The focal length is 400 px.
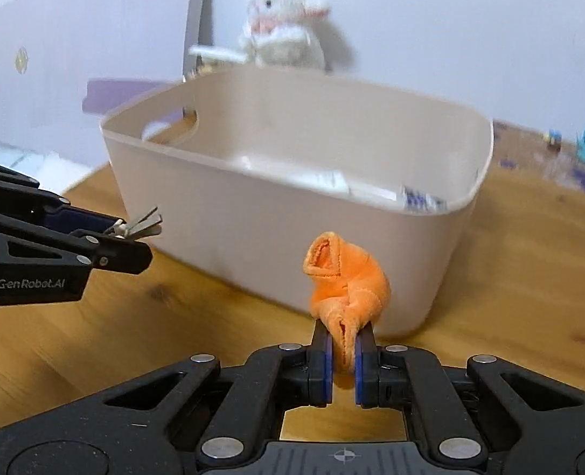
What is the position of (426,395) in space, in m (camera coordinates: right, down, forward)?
(0.026, 0.032, 0.072)

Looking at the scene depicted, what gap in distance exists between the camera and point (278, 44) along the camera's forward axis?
58.9 centimetres

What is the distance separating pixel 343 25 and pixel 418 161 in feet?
1.374

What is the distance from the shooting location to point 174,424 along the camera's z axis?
0.066m

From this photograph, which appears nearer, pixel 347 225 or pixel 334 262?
pixel 334 262

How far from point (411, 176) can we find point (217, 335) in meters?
0.240

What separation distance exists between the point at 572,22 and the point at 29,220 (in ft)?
2.376

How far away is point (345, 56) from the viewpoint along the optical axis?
2.255ft

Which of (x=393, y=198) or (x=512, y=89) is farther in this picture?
(x=512, y=89)

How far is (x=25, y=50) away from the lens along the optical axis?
97.4 centimetres

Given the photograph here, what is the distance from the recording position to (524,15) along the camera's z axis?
0.493 meters

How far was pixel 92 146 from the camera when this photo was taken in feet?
3.204

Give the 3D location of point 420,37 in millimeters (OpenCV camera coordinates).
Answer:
(210, -344, 602)

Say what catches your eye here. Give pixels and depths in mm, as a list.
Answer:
- beige plastic bin (292, 204): 217 mm
- crumpled orange cloth (346, 285): 138 mm
- white plush toy (281, 21): 592 mm
- round wooden table (562, 291): 298 mm

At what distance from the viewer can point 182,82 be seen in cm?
37.9

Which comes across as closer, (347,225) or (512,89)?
(347,225)

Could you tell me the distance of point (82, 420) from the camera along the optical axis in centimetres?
6.2

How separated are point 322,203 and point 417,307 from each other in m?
0.095
